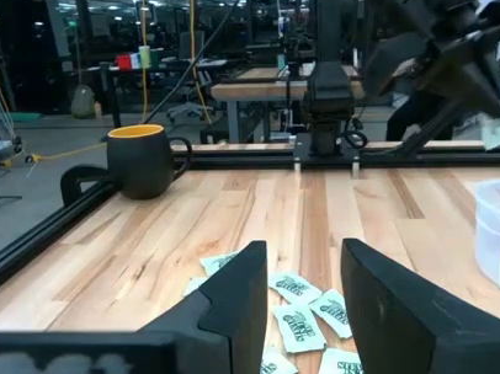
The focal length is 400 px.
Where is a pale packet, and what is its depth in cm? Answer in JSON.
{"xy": [302, 336], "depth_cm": 33.8}
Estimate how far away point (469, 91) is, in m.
0.365
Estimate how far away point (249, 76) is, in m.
2.074
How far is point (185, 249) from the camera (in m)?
0.489
